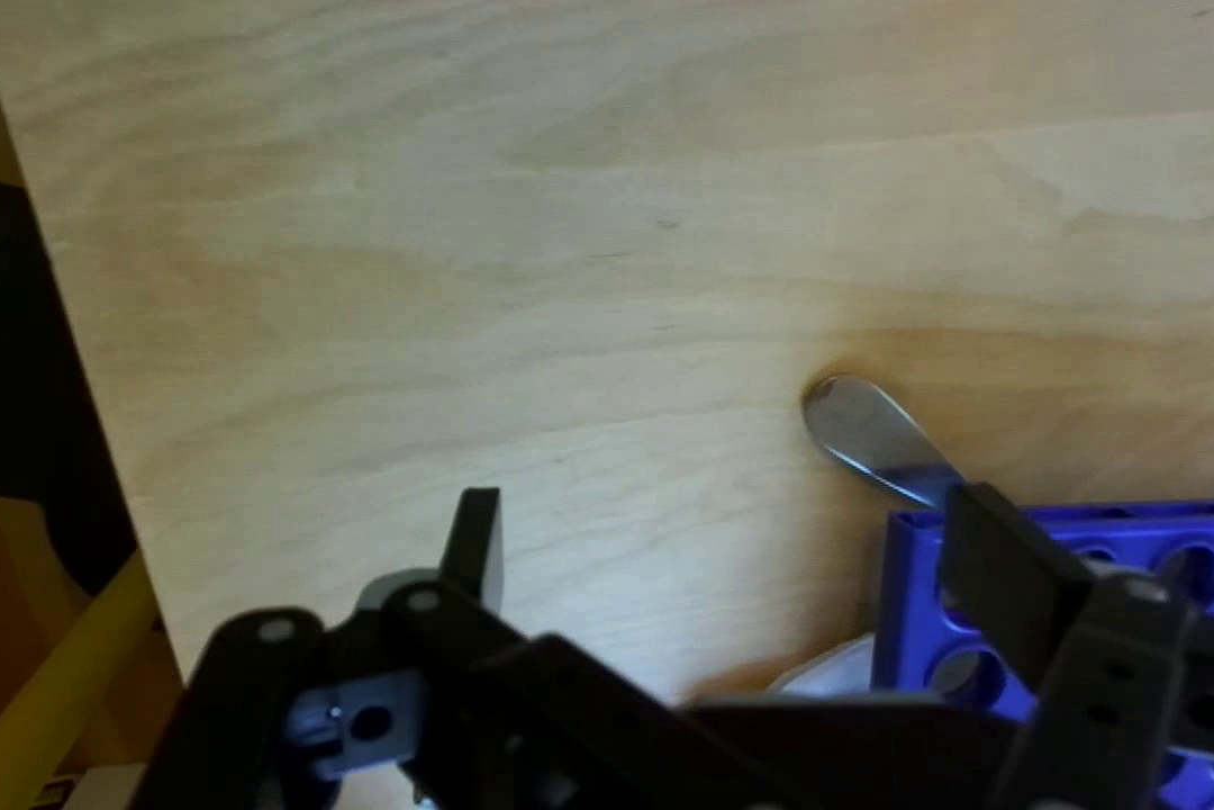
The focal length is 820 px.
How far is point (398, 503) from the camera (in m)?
0.27
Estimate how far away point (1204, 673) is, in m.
0.11
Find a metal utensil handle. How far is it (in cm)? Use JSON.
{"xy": [866, 434], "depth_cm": 26.5}
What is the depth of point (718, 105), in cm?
23.2
